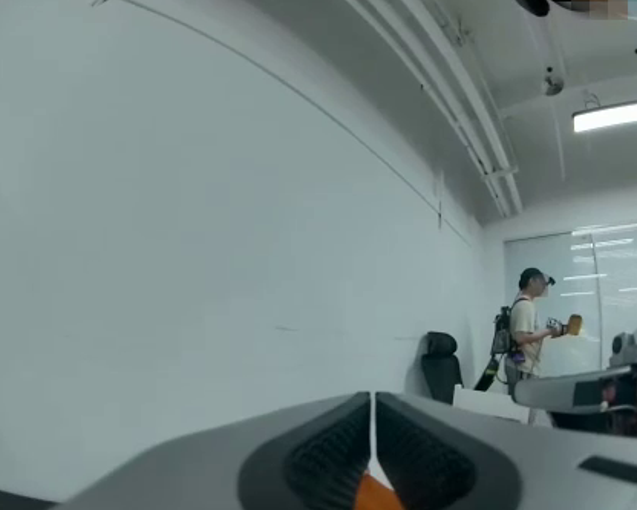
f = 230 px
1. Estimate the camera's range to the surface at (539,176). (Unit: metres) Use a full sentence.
From where the picture was taken, the surface at (539,176) is about 2.06 m away.
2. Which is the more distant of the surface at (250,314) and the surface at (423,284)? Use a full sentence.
Comparing the surface at (423,284) and the surface at (250,314), the more distant object is the surface at (423,284).
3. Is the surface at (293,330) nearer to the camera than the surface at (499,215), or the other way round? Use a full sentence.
Between the surface at (293,330) and the surface at (499,215), the nearer to the camera turns out to be the surface at (293,330).
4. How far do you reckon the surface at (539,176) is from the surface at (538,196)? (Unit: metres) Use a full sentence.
From the surface at (539,176) to the surface at (538,196) it is 0.31 m.
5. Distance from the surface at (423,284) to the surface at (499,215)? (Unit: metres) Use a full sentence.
The estimated distance from the surface at (423,284) to the surface at (499,215) is 2.03 m.
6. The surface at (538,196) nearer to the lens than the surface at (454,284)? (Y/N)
N
